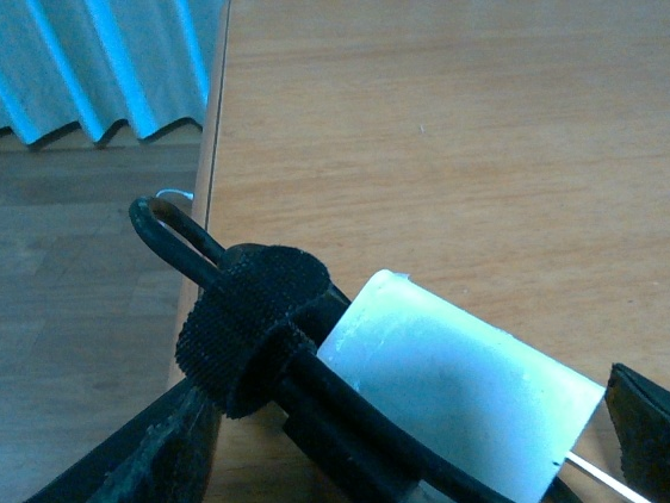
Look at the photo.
To bring the metal prongs at pixel 624,495 horizontally closer to the strap at pixel 246,328, is moving it leftward in the image the wrong way? Answer: No.
A pointer held at the strap at pixel 246,328 should indicate the metal prongs at pixel 624,495. Which way in the image does it aim horizontally, left or right? Answer: Right.
With y measured upward from the image's bottom edge, which of the metal prongs at pixel 624,495 or the strap at pixel 246,328 comes first when sorting by y ascending? Answer: The metal prongs.
